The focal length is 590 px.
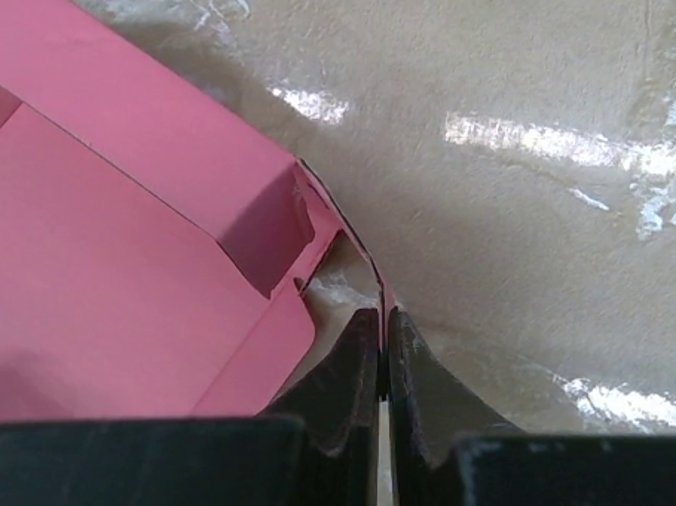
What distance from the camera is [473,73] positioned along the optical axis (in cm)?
17.9

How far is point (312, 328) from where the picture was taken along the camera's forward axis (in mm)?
192

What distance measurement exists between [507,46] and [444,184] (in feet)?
0.15

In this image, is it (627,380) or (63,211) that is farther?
(63,211)

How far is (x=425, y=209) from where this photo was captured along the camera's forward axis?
18.7 cm

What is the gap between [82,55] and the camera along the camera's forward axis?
0.12 meters

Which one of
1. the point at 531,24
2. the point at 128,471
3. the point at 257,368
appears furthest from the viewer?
the point at 257,368

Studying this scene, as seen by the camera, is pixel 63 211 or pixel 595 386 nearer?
pixel 595 386

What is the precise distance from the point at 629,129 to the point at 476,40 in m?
0.05

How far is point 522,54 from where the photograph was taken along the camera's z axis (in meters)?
0.17

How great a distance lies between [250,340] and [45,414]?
0.07 meters

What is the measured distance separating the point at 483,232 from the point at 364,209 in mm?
39

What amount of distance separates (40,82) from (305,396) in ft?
0.28

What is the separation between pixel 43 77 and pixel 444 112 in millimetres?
111

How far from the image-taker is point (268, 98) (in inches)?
7.77

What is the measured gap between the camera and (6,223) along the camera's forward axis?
20.8 centimetres

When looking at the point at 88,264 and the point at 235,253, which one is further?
the point at 88,264

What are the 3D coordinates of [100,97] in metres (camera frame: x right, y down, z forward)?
(-0.047, -0.031, 0.120)

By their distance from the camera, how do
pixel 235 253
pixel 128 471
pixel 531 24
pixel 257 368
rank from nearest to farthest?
pixel 128 471 < pixel 235 253 < pixel 531 24 < pixel 257 368

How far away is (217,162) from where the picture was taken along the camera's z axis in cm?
11.7

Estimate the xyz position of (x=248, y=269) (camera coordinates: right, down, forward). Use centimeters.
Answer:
(-1.9, 0.3, 12.7)

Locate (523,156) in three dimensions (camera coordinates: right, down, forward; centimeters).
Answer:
(5.8, -3.0, 17.7)

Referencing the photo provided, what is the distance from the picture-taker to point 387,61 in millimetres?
186
